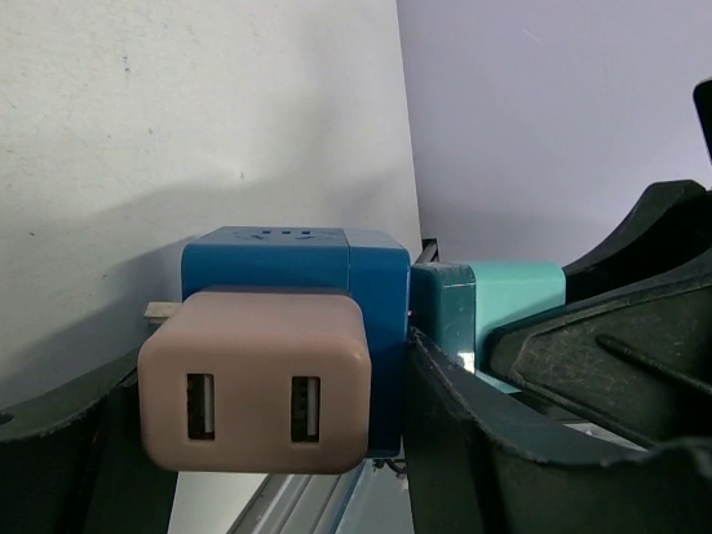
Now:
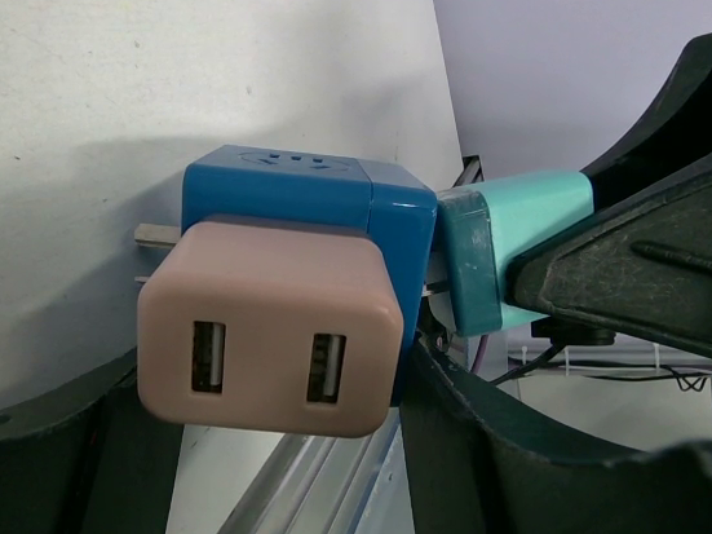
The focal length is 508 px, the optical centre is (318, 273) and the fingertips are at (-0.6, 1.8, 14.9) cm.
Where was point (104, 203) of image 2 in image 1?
[103, 278]
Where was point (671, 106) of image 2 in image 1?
[632, 233]
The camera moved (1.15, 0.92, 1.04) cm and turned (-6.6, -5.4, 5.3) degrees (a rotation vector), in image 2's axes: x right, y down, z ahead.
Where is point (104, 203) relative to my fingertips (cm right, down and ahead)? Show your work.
Same point in image 1: (103, 278)
Lens distortion: small
Corrected for the turn = (103, 278) rotated by (6.6, 5.4, -5.3) degrees = (155, 237)
Shift in x = 155 - 104 = 51 px
Pixels from centre = 155 - 318 = -163 px
Depth = (focal length × move right - pixels from centre × move ahead) / shift = (508 × 1.15 - (-163) × 1.04) / 51 = (584.2 - (-169.52)) / 51 = 753.72 / 51 = 14.8 cm
Right of the camera = (x - centre x) × depth / focal length = (104 - 318) × 14.8 / 508 = -6.2 cm
Down from the camera = (y - centre y) × depth / focal length = (203 - 273) × 14.8 / 508 = -2.0 cm
From the fingertips = (right, down, depth) - fingertips = (-6.2, -2.0, 14.8) - (-0.6, 1.8, 14.9) = (-5.6, -3.8, -0.1) cm
Between the fingers? no
